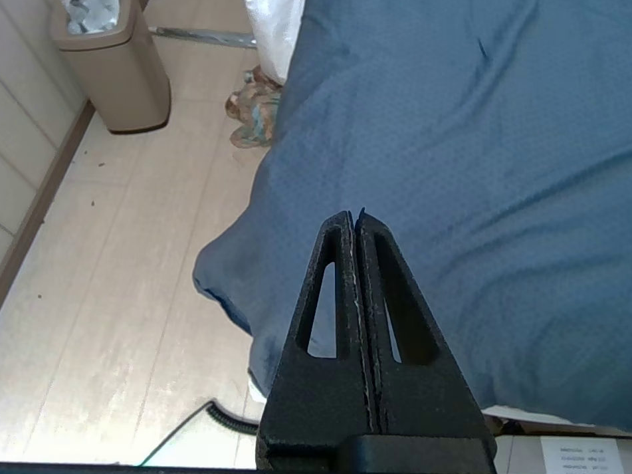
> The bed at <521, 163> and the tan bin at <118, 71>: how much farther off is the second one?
By about 29.9 inches.
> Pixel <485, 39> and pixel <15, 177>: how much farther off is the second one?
By about 27.4 inches.
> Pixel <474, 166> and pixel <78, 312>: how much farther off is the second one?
By about 28.8 inches.
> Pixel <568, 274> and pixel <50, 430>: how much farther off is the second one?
By about 25.4 inches.
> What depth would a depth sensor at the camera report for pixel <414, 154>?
Somewhere near 15.4 inches.
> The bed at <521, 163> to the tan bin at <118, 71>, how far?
~43.5 inches
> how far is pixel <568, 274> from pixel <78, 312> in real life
~44.9 inches
